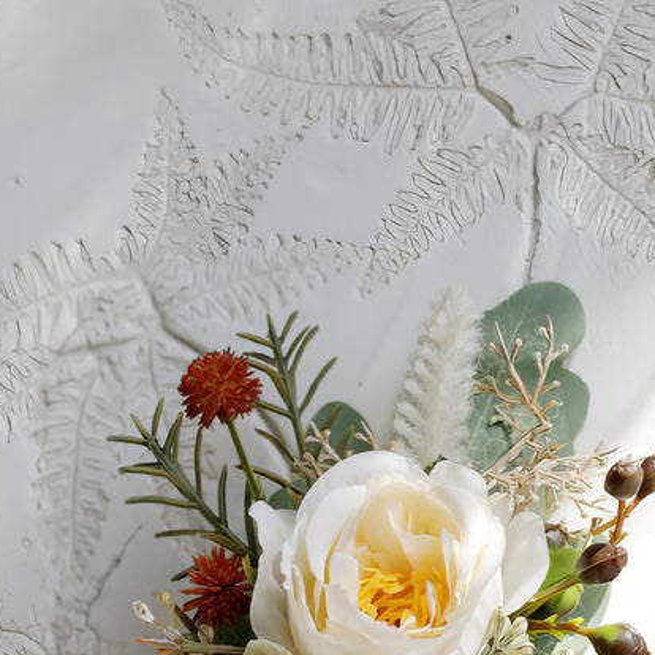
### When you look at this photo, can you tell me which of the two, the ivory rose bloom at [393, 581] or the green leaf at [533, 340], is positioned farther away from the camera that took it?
That's the green leaf.

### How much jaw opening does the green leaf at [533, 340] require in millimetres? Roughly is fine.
Probably around 27 mm.

